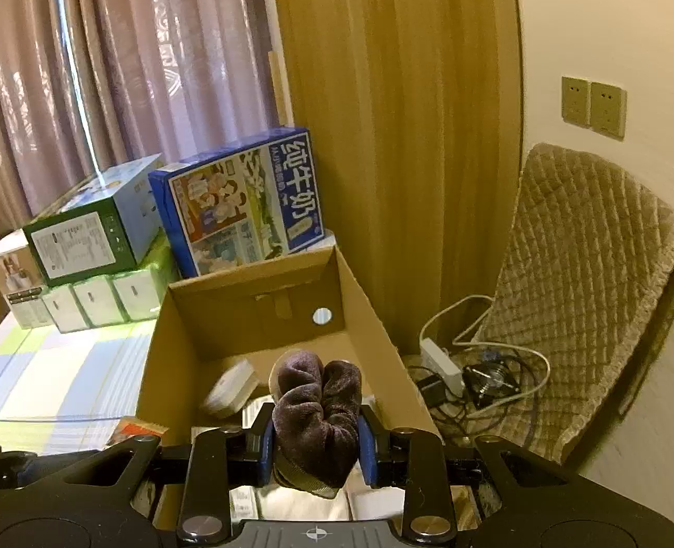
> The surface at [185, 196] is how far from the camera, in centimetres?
55.1 centimeters
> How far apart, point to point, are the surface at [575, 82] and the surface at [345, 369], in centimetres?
72.2 centimeters
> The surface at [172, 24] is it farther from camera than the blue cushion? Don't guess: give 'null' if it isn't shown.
null
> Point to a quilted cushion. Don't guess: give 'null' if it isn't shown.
[587, 283]
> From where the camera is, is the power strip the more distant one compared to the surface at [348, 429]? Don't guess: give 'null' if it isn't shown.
Yes
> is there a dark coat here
No
